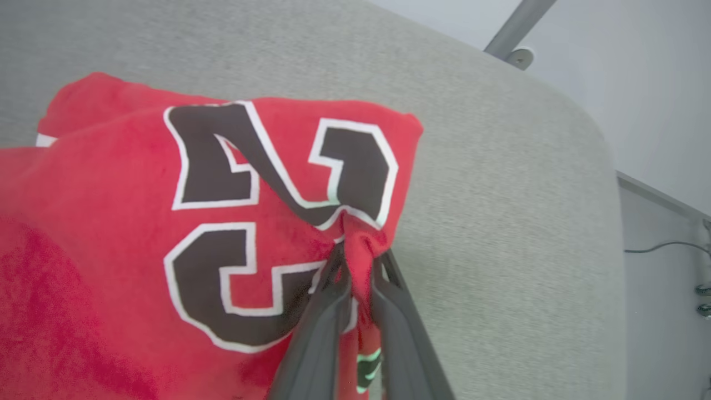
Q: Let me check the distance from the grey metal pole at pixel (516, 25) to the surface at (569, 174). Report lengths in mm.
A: Around 308 mm.
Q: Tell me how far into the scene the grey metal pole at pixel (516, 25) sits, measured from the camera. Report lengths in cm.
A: That's 42.7 cm.
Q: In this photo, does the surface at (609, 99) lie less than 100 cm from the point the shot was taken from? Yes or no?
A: Yes
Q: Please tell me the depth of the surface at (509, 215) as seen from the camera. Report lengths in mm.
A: Close to 220 mm.
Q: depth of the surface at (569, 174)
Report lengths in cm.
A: 26.4 cm or so.
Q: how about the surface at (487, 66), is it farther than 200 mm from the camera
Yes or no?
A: Yes
